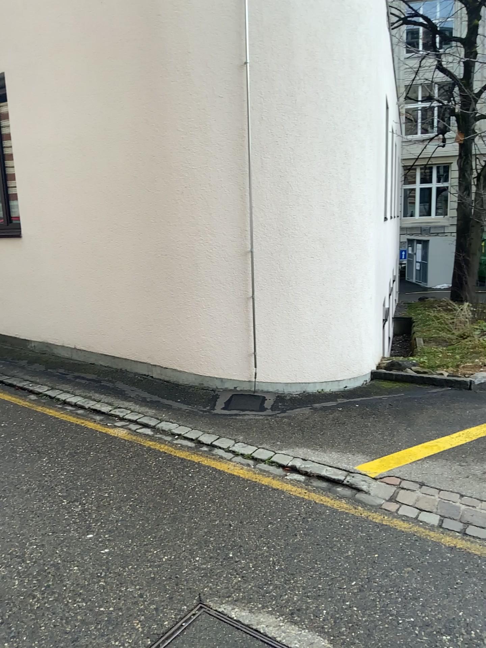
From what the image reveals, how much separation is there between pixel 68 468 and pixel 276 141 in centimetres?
302

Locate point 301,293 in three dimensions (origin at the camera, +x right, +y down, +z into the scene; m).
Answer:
(0.53, -0.21, 4.83)

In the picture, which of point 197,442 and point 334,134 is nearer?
point 197,442

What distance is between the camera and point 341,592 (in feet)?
7.58

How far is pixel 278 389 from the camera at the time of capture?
4953 millimetres

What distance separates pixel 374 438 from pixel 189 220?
2376 millimetres

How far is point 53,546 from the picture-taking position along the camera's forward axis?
2605 millimetres

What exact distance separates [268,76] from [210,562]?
3688 millimetres

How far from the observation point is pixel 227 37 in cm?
437

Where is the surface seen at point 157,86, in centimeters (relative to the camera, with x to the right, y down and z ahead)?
(-73, -197, 459)

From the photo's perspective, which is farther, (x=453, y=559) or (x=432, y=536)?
(x=432, y=536)

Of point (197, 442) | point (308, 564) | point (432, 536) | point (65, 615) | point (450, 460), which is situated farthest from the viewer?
point (197, 442)

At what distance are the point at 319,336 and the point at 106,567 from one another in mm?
2998

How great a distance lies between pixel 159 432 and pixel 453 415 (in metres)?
2.35

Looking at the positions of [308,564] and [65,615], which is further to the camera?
[308,564]

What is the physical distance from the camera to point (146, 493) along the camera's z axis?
10.3 ft

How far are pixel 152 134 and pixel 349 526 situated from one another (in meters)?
3.57

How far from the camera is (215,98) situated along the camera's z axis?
14.6 ft

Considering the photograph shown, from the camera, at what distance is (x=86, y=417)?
14.3 ft

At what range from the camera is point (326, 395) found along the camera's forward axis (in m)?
4.94

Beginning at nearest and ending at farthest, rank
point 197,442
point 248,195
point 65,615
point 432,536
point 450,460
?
point 65,615
point 432,536
point 450,460
point 197,442
point 248,195

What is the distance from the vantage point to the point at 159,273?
16.2 ft

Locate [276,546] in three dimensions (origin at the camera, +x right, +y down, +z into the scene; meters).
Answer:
(0.17, 1.12, 2.63)
